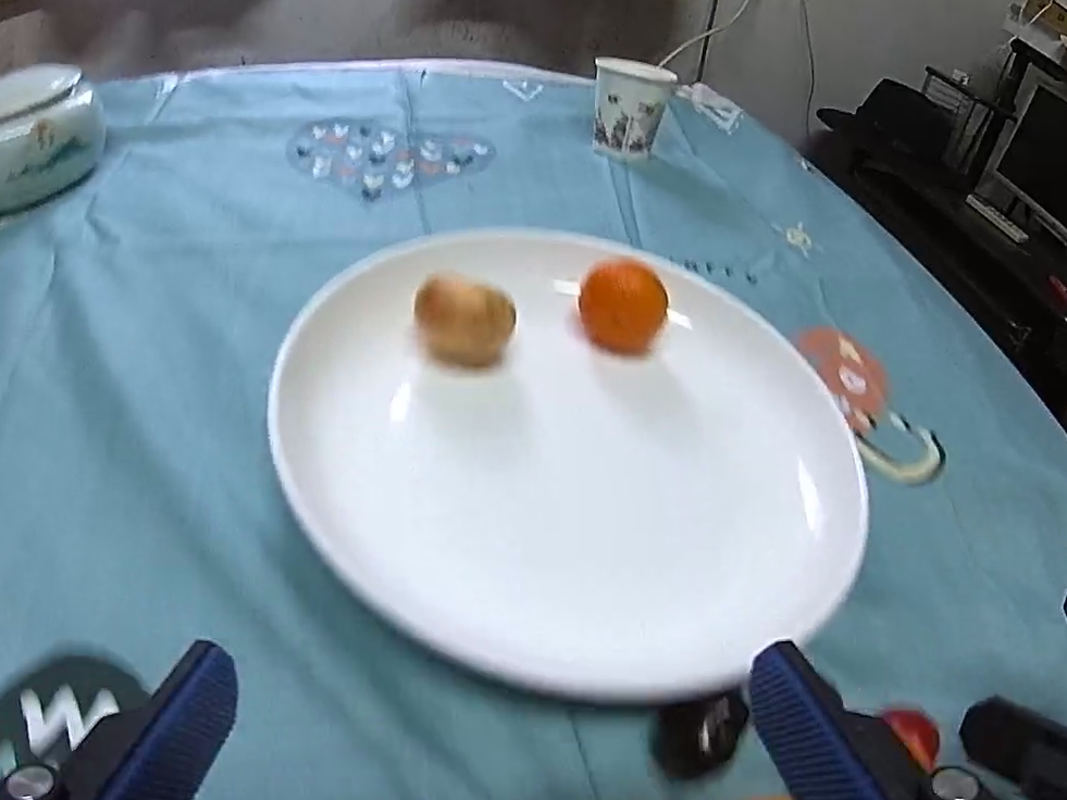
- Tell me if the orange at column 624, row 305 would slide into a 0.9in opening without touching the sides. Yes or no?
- no
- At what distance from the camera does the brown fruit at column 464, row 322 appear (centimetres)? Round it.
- about 28cm
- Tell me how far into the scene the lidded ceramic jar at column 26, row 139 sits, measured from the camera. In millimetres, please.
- about 342mm
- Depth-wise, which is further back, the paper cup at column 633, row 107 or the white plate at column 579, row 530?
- the paper cup
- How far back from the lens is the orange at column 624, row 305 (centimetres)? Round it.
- about 31cm
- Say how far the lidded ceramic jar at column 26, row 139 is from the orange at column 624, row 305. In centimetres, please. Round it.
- about 41cm
